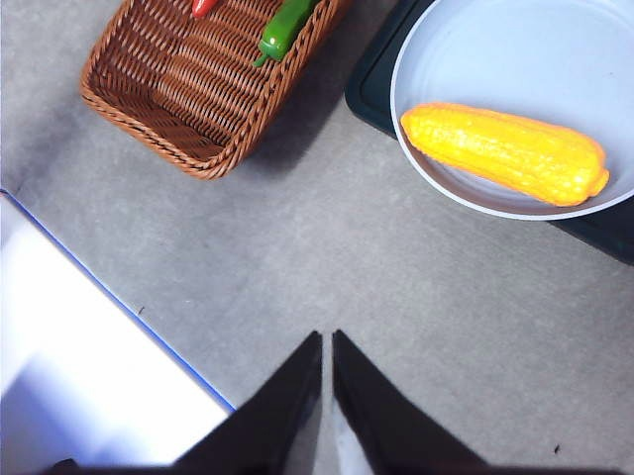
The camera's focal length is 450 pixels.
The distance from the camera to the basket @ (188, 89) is 42.9 centimetres.
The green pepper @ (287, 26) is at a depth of 36.6 centimetres.
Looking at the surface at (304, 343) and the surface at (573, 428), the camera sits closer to the surface at (304, 343).
